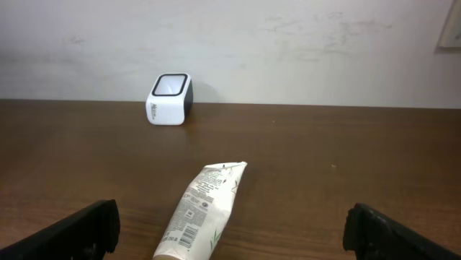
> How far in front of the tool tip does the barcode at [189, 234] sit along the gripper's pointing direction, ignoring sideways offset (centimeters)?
9.9 cm forward.
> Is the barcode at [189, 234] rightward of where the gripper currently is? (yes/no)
no
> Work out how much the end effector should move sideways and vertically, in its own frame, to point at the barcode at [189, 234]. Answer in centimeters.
4.0 cm left and 12.4 cm down.
